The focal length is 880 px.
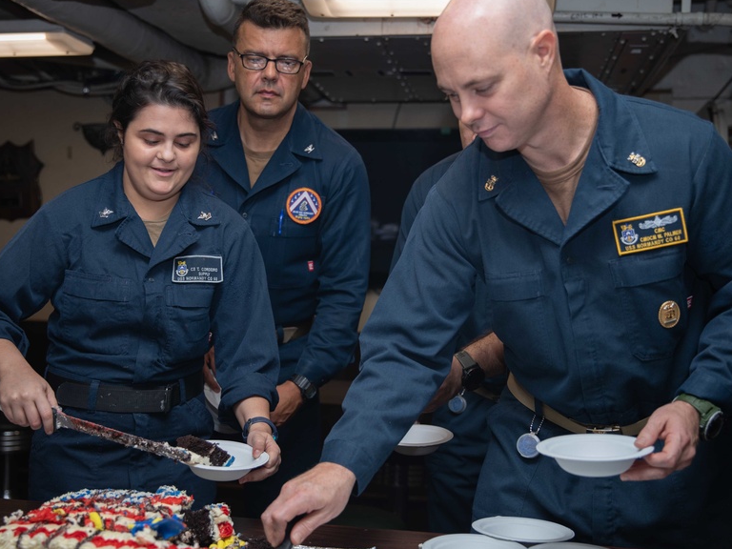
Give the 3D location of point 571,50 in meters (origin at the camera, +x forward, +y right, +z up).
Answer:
(4.54, 1.04, 1.14)

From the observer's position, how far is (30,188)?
620cm

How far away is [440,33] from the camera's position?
1617mm

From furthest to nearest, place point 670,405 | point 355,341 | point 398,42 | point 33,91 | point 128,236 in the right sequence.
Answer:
point 33,91 → point 398,42 → point 355,341 → point 128,236 → point 670,405

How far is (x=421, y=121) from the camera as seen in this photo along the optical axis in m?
5.91

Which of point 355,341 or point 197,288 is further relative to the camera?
point 355,341

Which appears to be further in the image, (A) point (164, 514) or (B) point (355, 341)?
(B) point (355, 341)

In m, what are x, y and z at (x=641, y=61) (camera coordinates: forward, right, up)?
(4.76, 1.46, 1.13)

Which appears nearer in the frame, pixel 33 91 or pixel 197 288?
pixel 197 288

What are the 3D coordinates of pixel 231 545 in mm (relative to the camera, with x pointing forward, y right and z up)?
(1615, -247, -496)

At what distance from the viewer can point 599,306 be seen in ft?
5.83

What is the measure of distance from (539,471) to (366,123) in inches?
169

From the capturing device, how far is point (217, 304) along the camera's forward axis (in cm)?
224

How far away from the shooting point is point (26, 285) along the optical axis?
2091 millimetres

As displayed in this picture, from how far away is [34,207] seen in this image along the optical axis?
243 inches

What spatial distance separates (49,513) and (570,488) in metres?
1.05

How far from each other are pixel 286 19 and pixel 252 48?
5.4 inches

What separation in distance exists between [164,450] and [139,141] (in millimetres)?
782

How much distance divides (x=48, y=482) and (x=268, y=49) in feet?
4.69

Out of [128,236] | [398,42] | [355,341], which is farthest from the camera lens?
[398,42]

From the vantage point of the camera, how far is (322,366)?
277cm

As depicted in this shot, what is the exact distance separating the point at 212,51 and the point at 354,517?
10.3ft

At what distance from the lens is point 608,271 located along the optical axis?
5.77 ft
